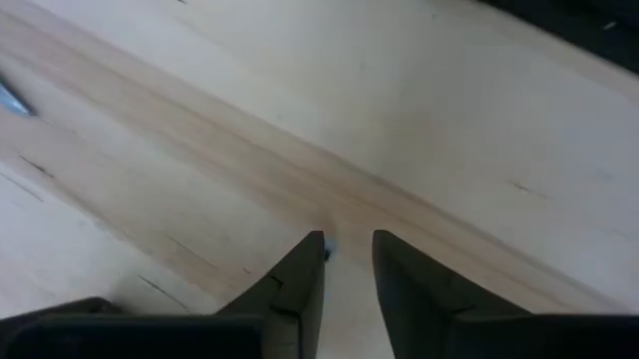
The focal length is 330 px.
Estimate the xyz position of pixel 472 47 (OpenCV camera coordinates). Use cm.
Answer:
(5.1, -4.4, 11.1)

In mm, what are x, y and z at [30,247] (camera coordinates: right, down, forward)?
(-136, 32, 154)

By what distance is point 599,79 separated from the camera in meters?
0.105

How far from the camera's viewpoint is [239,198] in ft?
0.434

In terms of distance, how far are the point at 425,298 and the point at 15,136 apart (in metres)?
0.184

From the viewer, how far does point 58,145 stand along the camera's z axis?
145mm

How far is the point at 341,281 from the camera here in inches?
5.04

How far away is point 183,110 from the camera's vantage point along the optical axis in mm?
133

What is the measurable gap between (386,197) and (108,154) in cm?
11.8

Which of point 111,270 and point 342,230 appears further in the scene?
point 111,270

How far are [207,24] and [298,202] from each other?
0.077 metres

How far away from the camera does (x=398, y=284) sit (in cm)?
8.2

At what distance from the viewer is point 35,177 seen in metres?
0.149

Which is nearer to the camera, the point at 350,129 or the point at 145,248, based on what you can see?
the point at 350,129

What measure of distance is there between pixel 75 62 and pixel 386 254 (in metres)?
0.148

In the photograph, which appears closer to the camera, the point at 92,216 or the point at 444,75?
the point at 444,75

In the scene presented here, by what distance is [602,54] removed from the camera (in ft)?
0.342

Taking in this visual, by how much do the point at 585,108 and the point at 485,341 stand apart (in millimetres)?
98

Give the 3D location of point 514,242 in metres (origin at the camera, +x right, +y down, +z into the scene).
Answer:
(0.068, 0.022, 0.115)

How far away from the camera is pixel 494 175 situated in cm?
11.4

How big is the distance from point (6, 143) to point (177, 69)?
0.093 metres
